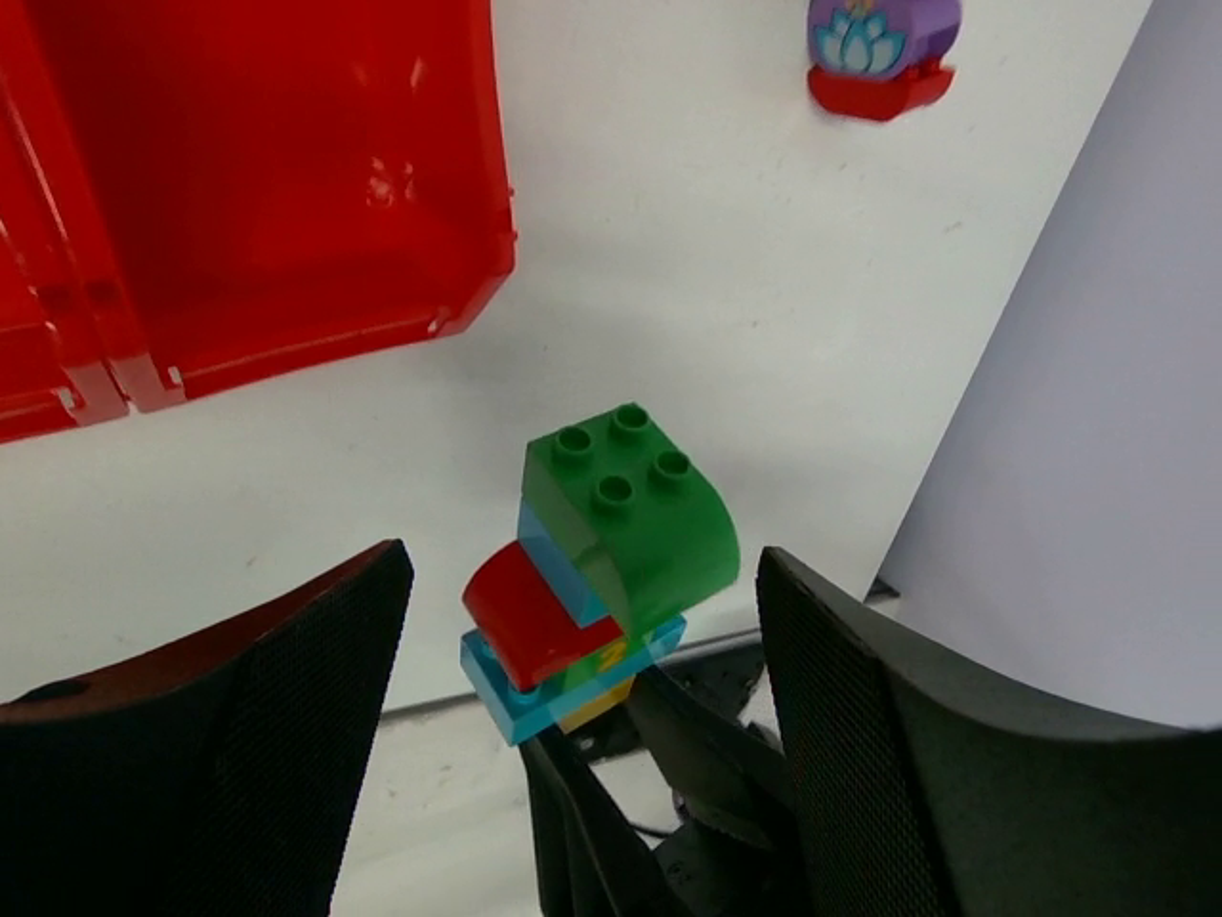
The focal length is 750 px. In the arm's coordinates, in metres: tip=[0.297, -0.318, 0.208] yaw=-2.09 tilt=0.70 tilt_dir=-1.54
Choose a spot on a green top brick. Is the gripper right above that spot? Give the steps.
Green top brick: pixel (631, 505)
Spot straight below the gripper: (334, 324)
Error right in the image ≈ 0.017 m
Error up in the image ≈ 0.002 m
Image right, in the arm's axes = (cos(yaw), sin(yaw)) = (cos(-2.09), sin(-2.09)) = (-0.496, -0.868)
Image up, in the arm's axes = (-sin(yaw), cos(yaw)) = (0.868, -0.496)
Move = error right × image right + error up × image up = 0.017 × (-0.496, -0.868) + 0.002 × (0.868, -0.496) = (-0.007, -0.016) m
Goal = tip + move = (0.297, -0.318) + (-0.007, -0.016) = (0.290, -0.334) m
Length of the move = √((-0.007)² + (-0.016)²) = 0.017 m
Lined up (within 0.02 m)? 0.017 < 0.02, so yes
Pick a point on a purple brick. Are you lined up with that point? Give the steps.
Purple brick: pixel (879, 35)
Spot straight below the gripper: (334, 324)
Error right in the image ≈ 0.254 m
Error up in the image ≈ 0.088 m
Image right, in the arm's axes = (cos(yaw), sin(yaw)) = (cos(-2.09), sin(-2.09)) = (-0.496, -0.868)
Image up, in the arm's axes = (-sin(yaw), cos(yaw)) = (0.868, -0.496)
Move = error right × image right + error up × image up = 0.254 × (-0.496, -0.868) + 0.088 × (0.868, -0.496) = (-0.050, -0.264) m
Goal = tip + move = (0.297, -0.318) + (-0.050, -0.264) = (0.247, -0.582) m
Length of the move = √((-0.050)² + (-0.264)²) = 0.269 m
Lined up (within 0.02 m)? 0.269 ≥ 0.02, so no
